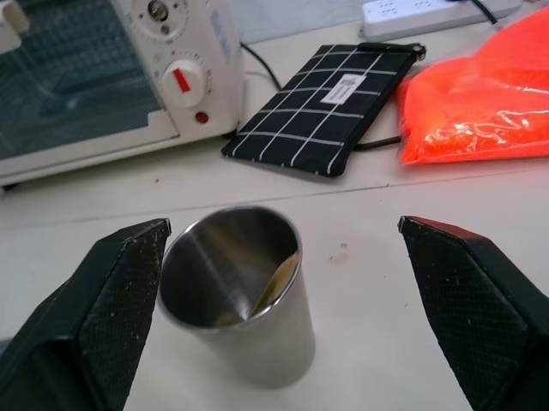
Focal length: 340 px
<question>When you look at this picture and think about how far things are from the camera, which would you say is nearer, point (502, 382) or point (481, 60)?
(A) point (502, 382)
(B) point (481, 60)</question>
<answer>(A) point (502, 382)</answer>
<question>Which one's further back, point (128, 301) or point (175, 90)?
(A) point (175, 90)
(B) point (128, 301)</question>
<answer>(A) point (175, 90)</answer>
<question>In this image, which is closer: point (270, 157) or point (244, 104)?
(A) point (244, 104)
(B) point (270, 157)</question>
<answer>(B) point (270, 157)</answer>
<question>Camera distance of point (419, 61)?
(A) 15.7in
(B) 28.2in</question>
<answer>(A) 15.7in</answer>
